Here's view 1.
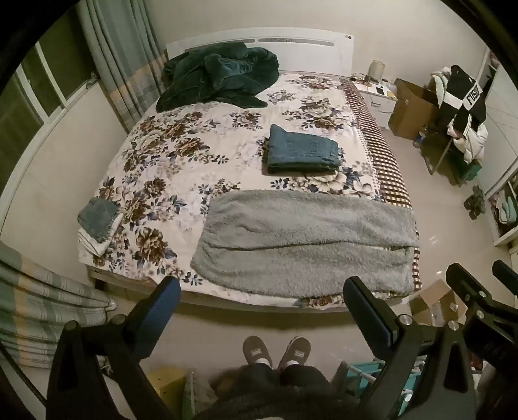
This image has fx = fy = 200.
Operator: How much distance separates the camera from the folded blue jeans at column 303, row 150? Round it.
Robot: around 0.81 m
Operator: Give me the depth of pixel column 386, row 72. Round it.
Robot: around 1.24 m
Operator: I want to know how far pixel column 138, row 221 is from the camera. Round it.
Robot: around 0.79 m
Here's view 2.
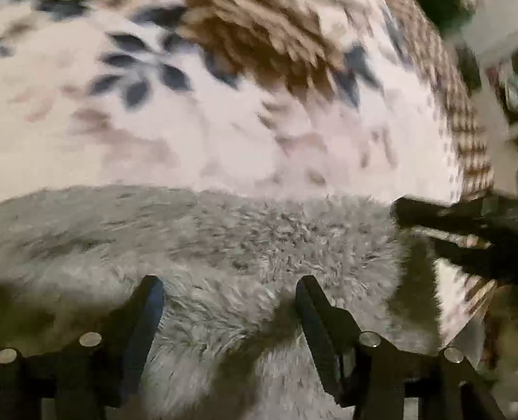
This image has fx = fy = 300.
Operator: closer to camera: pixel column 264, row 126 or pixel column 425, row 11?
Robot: pixel column 264, row 126
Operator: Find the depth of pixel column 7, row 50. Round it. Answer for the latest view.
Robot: around 0.08 m
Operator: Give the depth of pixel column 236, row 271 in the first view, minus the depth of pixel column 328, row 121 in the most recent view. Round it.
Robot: 0.55 m
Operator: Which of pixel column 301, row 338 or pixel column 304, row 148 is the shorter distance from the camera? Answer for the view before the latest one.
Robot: pixel column 304, row 148
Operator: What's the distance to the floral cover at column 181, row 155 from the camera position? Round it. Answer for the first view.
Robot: around 0.94 m
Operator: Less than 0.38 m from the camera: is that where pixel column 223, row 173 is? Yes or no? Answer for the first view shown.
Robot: no
